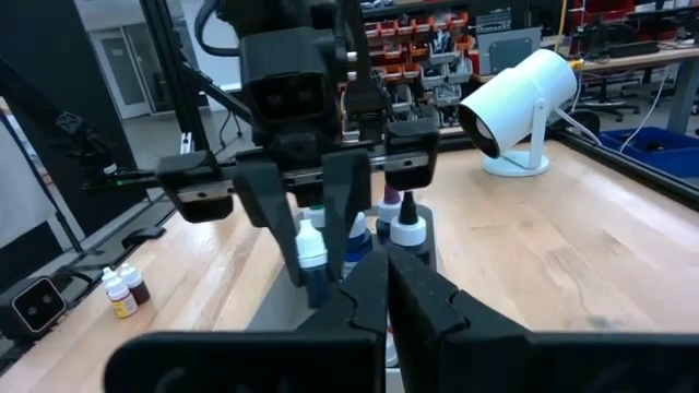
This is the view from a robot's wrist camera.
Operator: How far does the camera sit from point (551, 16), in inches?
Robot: 132 inches, roughly.
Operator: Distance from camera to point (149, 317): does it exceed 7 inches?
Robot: Yes.
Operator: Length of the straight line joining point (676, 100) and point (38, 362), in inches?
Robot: 135 inches or so.
